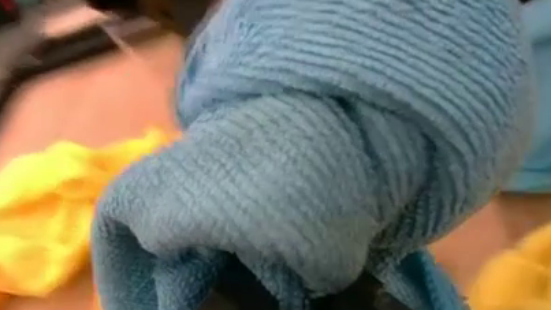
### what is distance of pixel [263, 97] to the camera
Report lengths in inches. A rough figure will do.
3

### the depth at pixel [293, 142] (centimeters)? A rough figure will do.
8

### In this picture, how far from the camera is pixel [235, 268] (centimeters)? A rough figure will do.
8

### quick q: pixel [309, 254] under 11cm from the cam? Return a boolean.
true

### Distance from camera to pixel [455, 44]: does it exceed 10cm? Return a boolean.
false

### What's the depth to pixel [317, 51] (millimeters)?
83

